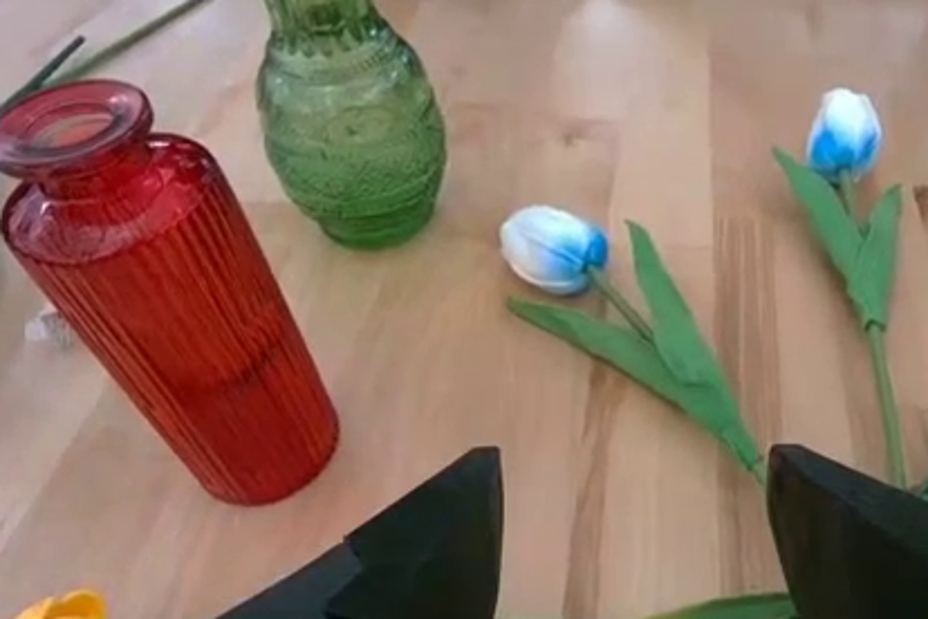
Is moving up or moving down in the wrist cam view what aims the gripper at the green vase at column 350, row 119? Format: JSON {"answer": "up"}
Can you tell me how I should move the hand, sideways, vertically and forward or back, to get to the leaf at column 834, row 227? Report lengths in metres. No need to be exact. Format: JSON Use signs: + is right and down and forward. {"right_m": 0.10, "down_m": 0.00, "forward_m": 0.21}
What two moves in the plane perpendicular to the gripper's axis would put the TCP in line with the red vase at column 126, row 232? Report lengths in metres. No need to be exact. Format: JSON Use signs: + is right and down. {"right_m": -0.11, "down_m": -0.03}
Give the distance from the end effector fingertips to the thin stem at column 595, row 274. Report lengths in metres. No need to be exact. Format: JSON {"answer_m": 0.20}
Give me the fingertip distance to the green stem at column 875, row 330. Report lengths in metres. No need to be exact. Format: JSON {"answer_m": 0.21}
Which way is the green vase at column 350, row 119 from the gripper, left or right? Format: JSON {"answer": "left"}
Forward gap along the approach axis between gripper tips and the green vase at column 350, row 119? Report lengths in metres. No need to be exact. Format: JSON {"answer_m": 0.20}
